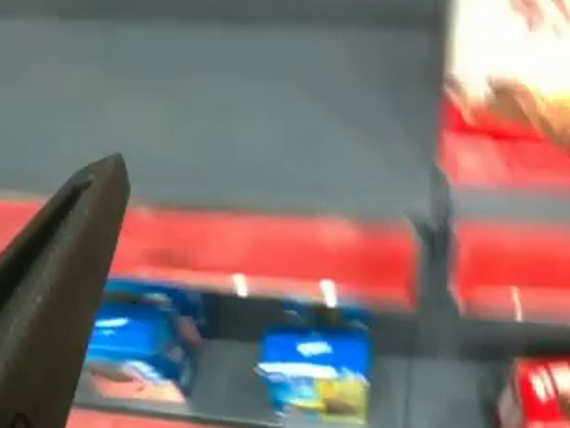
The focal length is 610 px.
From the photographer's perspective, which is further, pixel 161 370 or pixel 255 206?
pixel 161 370

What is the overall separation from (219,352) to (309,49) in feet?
1.22

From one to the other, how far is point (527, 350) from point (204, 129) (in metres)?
0.46

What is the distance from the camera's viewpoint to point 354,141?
0.33 metres

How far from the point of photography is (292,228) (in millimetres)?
315

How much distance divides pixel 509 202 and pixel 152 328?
1.147ft

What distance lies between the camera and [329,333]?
54.8 centimetres

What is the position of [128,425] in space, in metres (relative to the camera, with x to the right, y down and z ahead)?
(-0.153, 0.207, 0.614)

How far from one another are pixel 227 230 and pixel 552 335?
1.473 feet

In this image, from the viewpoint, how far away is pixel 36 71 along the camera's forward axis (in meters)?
0.39

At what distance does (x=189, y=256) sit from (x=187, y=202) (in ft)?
0.10

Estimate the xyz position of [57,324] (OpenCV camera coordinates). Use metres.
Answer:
(-0.033, 0.016, 0.091)

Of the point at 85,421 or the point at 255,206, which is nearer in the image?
the point at 255,206

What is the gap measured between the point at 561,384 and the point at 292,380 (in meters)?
0.23

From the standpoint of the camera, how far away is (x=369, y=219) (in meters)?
0.30

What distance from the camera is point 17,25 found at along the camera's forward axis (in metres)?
0.41

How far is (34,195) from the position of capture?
0.34m

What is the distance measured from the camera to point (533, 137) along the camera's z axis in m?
0.27

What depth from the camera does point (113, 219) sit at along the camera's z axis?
0.12 m

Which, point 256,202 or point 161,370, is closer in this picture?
point 256,202

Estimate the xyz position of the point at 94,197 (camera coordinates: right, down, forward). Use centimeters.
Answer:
(-3.3, -0.3, 10.7)
